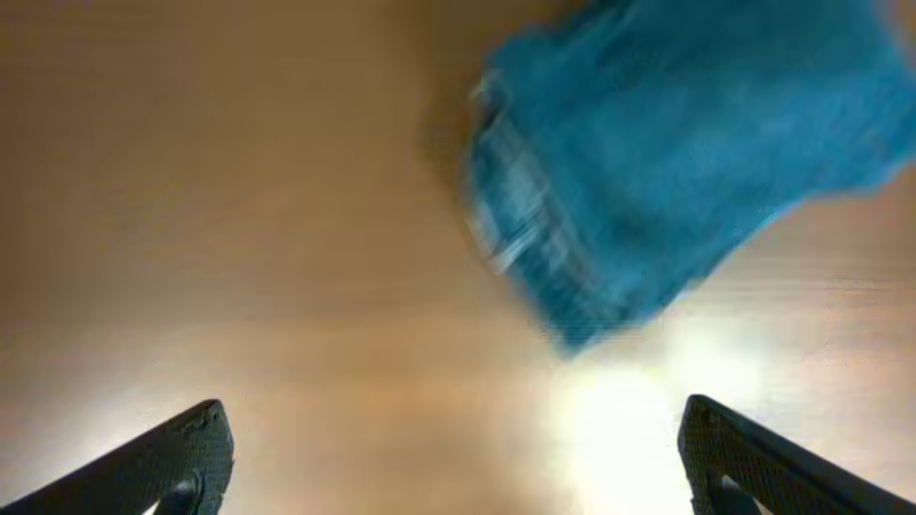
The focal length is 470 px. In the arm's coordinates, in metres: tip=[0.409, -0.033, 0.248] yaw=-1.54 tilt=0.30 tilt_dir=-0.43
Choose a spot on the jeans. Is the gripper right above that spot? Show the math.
Jeans: at (673, 158)
Going straight down, the gripper lands at: (412, 238)
Gap right in the picture ~ 0.153 m
Gap up in the picture ~ 0.058 m
Picture right, in the arm's axes = (cos(yaw), sin(yaw)) = (cos(-1.54), sin(-1.54)) = (0.031, -1.000)
Picture up, in the arm's axes = (-sin(yaw), cos(yaw)) = (1.000, 0.031)
Move = gap right * picture right + gap up * picture up = 0.153 * (0.031, -1.000) + 0.058 * (1.000, 0.031) = (0.063, -0.151) m
New position = tip + move = (0.409, -0.033) + (0.063, -0.151) = (0.472, -0.184) m
Length of the move = sqrt(0.063**2 + (-0.151)**2) = 0.164 m
Lined up (within 0.02 m)? 0.164 >= 0.02, so no
